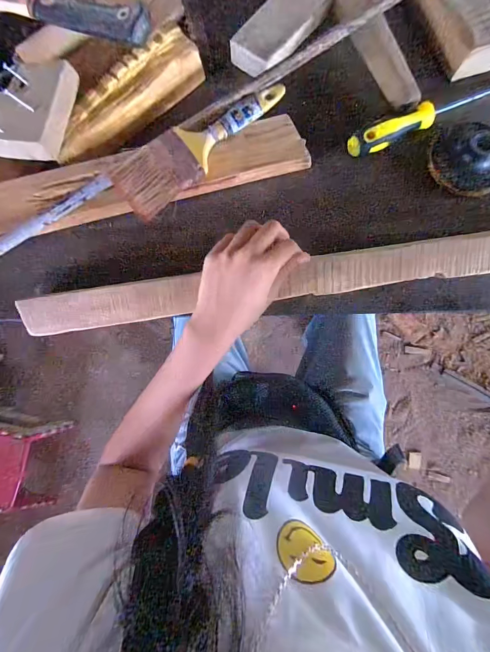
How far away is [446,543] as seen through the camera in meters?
0.22

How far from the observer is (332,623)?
0.17 meters

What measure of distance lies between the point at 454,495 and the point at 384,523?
0.96m

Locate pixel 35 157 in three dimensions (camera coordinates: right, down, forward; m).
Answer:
(-0.243, -0.195, 0.367)

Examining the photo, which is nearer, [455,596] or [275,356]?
[455,596]

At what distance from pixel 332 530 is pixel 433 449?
989 mm

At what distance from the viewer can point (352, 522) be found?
224 millimetres

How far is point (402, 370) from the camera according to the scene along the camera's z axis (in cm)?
107.0

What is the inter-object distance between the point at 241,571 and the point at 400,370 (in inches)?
40.64

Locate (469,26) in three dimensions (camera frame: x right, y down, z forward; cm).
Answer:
(25.0, -33.4, 35.3)

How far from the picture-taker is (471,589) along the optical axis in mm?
199

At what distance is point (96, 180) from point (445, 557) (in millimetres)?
456

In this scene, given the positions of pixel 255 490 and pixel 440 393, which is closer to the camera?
pixel 255 490

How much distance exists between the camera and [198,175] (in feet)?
1.14

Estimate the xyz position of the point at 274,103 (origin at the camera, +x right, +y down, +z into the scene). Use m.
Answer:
(0.033, -0.255, 0.363)

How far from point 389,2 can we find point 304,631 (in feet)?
1.90

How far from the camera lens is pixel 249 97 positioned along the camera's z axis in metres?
0.36

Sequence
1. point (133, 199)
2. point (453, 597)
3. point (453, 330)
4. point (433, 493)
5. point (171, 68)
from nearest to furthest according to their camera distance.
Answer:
point (453, 597)
point (133, 199)
point (171, 68)
point (433, 493)
point (453, 330)

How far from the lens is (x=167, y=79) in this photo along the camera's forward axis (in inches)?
14.65

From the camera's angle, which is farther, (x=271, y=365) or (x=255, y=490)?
(x=271, y=365)

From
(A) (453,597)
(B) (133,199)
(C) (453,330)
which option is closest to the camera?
(A) (453,597)

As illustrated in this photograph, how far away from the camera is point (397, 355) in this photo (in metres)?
1.07

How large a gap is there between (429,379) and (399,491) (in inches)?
37.67
